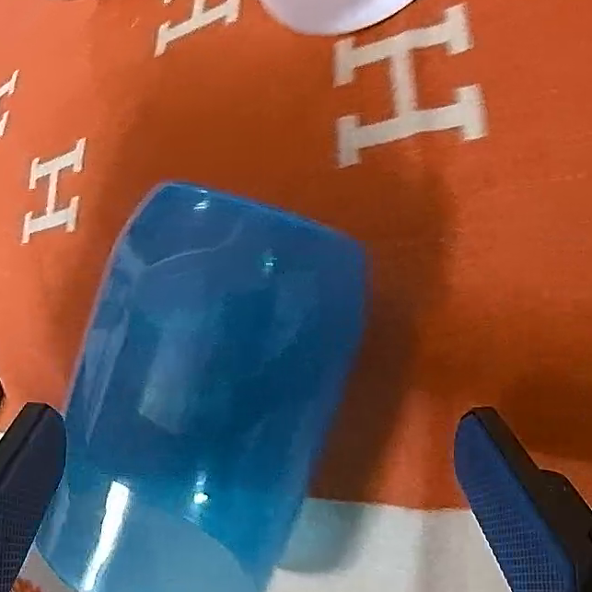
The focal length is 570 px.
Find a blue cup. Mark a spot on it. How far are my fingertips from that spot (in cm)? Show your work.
Where the fingertips would meet: pixel (262, 425), depth ≈ 12.9 cm
Blue cup: pixel (230, 307), depth ≈ 11.3 cm
Ahead = object depth − fingertip depth = 11.3 − 12.9 = -1.6 cm
Right of the fingertips ≈ -0.6 cm
Down from the fingertips ≈ -2.9 cm
Total distance = √(ahead² + right² + down²) = √((-1.6)² + (-0.6)² + (-2.9)²) = 3.4 cm
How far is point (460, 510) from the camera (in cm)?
12.7
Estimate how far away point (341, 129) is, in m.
0.168
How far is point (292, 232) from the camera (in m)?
0.117
